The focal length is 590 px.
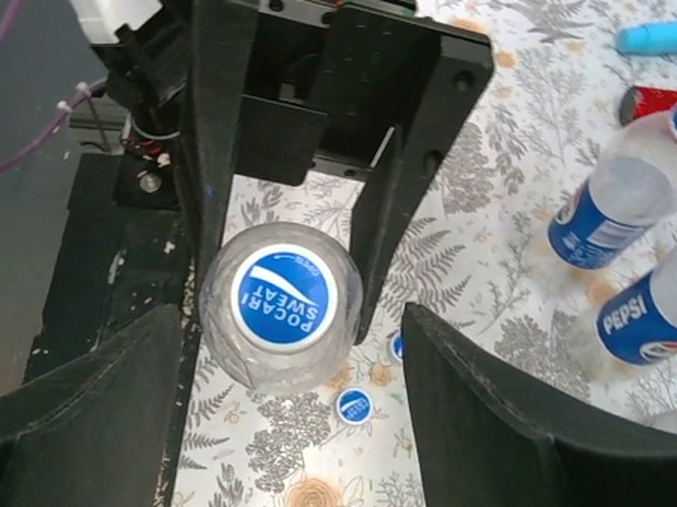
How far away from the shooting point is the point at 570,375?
1.669 feet

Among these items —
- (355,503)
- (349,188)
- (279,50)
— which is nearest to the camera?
(279,50)

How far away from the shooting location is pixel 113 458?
0.092 meters

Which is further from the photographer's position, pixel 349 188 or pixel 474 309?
pixel 349 188

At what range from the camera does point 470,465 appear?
0.091 m

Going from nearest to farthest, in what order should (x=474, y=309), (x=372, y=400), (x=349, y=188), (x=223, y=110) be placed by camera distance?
(x=223, y=110)
(x=372, y=400)
(x=474, y=309)
(x=349, y=188)

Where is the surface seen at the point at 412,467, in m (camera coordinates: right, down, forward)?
(0.058, 0.167, 0.471)

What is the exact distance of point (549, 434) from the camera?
73 millimetres

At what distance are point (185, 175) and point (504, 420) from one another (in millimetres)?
199

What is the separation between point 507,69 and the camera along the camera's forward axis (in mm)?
639

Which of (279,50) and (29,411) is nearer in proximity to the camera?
(29,411)

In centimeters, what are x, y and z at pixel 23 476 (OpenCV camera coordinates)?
(-3.4, 2.4, 6.1)

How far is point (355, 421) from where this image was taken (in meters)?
0.467

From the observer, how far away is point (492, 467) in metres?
0.081

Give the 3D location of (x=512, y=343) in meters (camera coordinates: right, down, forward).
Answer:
(0.147, 0.077, 0.516)

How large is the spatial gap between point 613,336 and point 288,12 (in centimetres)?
34.3

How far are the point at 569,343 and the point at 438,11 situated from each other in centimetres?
39.1

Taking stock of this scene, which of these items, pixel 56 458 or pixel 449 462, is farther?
pixel 449 462

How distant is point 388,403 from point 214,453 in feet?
0.478

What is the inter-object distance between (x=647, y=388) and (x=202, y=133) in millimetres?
454

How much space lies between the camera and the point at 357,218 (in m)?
0.268

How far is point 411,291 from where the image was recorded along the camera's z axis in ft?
1.741

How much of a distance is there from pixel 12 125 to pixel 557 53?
58.2 cm
